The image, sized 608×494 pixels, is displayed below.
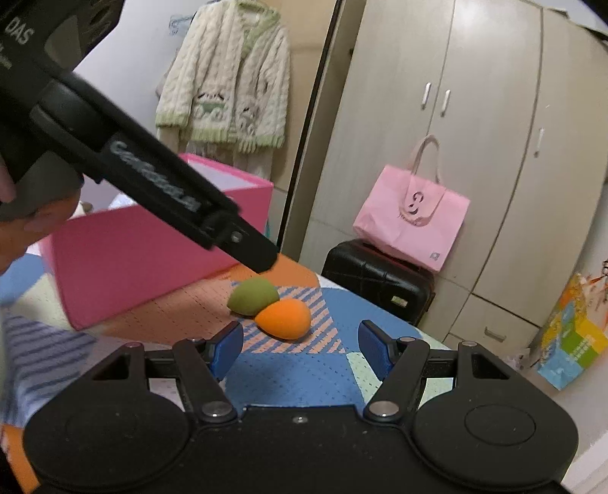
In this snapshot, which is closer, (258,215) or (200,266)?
(200,266)

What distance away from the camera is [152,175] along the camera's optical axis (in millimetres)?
71

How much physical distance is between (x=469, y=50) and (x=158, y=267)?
42.95 inches

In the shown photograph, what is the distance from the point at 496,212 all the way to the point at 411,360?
3.076ft

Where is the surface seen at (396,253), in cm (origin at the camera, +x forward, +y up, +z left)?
(84.3, 3.7, -30.2)

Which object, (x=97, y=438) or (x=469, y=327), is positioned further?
(x=469, y=327)

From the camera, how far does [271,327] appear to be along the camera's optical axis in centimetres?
26.3

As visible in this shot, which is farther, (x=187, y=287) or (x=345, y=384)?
(x=187, y=287)

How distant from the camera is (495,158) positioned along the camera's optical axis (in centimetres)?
71.2

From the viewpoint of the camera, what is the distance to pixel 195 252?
0.963 feet

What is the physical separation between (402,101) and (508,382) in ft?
3.329

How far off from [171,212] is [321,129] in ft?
4.142

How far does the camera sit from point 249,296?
0.281 meters

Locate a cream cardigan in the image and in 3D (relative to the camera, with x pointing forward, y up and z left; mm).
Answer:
(224, 84), at (868, 670, 276)

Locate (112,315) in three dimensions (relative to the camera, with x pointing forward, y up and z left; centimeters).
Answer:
(22.8, -4.9, 18.0)

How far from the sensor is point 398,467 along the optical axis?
0.037 m

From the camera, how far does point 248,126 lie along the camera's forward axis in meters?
1.049

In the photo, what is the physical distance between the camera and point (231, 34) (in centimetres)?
77.4
